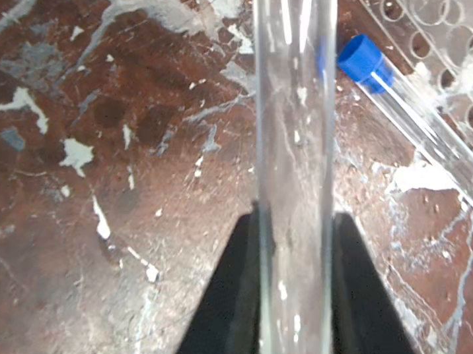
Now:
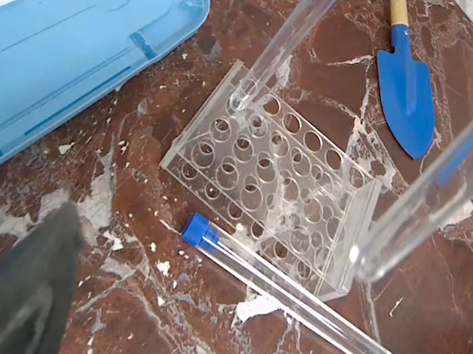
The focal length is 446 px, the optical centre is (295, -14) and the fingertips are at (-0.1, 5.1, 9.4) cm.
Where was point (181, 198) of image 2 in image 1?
[344, 6]
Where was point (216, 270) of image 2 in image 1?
[376, 118]
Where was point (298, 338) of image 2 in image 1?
[471, 231]
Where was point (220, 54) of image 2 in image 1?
out of view
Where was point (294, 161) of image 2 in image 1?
out of view
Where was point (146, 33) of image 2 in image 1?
out of view
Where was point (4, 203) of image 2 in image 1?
out of view
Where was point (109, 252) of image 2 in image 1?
[233, 55]
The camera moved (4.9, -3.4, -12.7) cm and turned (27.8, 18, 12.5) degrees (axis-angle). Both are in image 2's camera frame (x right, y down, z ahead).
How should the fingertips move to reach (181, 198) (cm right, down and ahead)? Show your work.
Match in image 1: (344, 6)
Lens distortion: small, but non-square pixels can throw off triangulation
Depth ≈ 28.3 cm
Right of the camera ≈ -7.2 cm
Down from the camera ≈ 12.6 cm
From the fingertips = (right, down, depth) - fingertips = (-7.2, 12.6, 28.3) - (-0.1, 5.1, 9.4) = (-7.1, 7.5, 18.9) cm
Between the fingers? no
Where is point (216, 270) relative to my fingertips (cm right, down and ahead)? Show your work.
Match in image 1: (376, 118)
Lens distortion: small, but non-square pixels can throw off triangulation
Depth ≈ 26.9 cm
Right of the camera ≈ -4.8 cm
Down from the camera ≈ 16.1 cm
From the fingertips = (right, down, depth) - fingertips = (-4.8, 16.1, 26.9) - (-0.1, 5.1, 9.4) = (-4.7, 11.0, 17.5) cm
Between the fingers? no
